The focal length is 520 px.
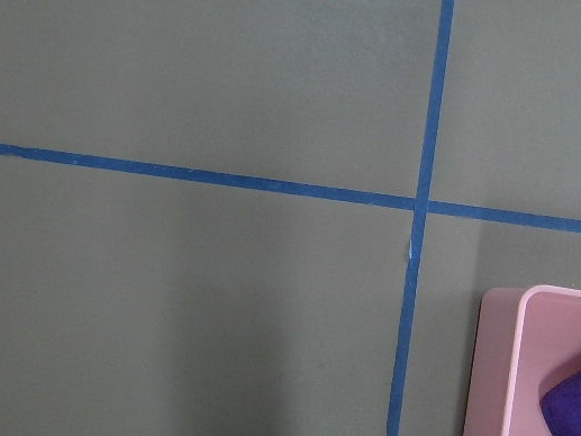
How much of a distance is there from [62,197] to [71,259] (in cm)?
5.2

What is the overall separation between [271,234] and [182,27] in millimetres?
190

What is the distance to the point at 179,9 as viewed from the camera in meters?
0.440

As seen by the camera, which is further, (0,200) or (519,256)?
(0,200)

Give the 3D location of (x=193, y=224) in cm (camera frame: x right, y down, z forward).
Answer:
(-8.0, 0.5, 43.1)

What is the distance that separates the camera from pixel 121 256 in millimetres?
433

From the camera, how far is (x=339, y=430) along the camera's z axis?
0.417m

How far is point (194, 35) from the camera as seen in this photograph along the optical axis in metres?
0.438

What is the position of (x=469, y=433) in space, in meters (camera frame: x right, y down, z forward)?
(0.135, 0.162, 0.390)

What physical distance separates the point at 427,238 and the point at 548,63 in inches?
6.89

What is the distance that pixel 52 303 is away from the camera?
43.5 centimetres

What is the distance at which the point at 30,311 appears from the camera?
43.6cm

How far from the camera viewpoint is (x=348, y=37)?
430 millimetres

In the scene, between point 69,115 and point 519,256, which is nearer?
point 519,256

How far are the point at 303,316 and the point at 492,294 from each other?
0.147m

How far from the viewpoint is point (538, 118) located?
41.8 centimetres

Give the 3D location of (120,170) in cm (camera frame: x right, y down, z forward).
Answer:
(-14.1, -4.0, 43.7)

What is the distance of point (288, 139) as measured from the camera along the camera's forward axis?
0.429m

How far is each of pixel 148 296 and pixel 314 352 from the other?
0.468 ft

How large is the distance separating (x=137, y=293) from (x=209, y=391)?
0.325 feet
